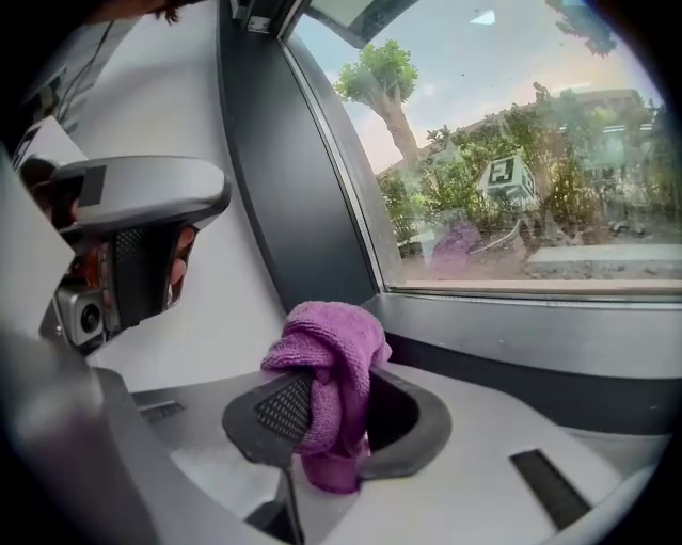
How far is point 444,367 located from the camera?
83 mm

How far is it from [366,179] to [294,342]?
21.3 cm

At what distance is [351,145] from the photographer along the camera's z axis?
0.627ft

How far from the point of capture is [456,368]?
7.6cm

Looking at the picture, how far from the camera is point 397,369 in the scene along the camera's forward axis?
7.9cm

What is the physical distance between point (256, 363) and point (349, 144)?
31.3cm

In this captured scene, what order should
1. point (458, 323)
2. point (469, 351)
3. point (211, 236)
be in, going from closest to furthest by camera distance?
point (469, 351)
point (458, 323)
point (211, 236)

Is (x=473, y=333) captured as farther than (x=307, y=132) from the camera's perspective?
No

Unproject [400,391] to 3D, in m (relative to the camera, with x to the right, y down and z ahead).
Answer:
(0.027, 0.054, 0.060)

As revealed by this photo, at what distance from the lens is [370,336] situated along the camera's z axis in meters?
0.10

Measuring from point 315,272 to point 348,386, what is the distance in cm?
12.1

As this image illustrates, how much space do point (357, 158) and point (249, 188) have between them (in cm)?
14.6

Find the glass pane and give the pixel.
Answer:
(511, 161)

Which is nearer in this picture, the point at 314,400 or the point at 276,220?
the point at 314,400

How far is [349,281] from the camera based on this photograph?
202mm

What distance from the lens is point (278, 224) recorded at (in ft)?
0.51

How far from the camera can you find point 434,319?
10.9 centimetres

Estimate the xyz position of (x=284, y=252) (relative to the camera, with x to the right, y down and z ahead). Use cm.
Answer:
(-5.7, -2.1, 15.7)
